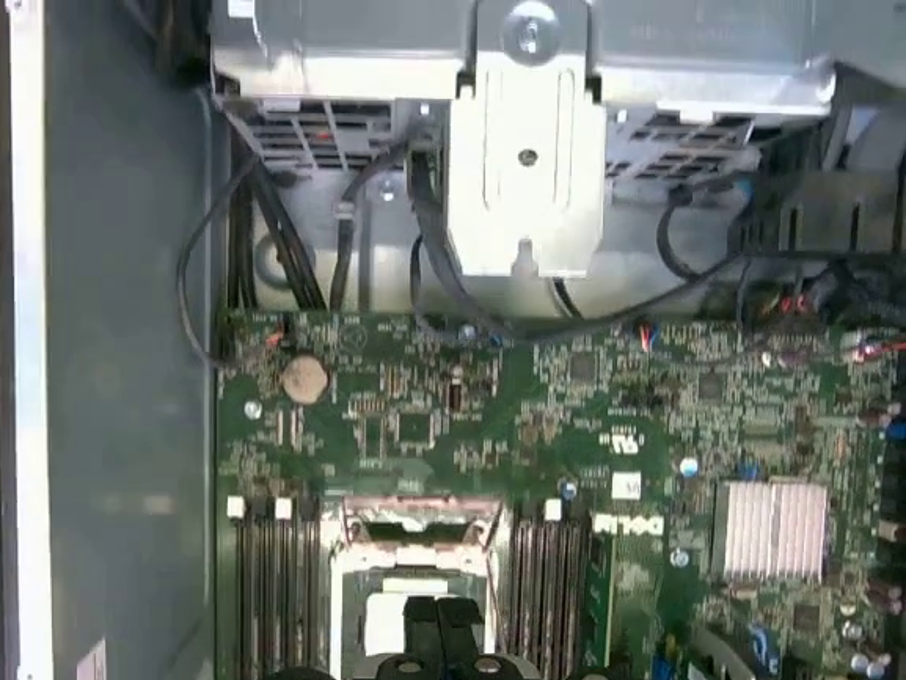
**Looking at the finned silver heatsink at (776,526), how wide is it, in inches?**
1.8 inches

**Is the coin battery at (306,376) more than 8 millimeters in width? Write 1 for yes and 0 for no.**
1

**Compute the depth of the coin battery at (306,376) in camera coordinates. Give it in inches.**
10.7 inches

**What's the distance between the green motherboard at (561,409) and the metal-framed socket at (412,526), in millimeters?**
85 millimeters

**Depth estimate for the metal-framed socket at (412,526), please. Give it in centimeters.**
27.7 centimeters

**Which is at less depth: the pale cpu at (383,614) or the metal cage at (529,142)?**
the metal cage

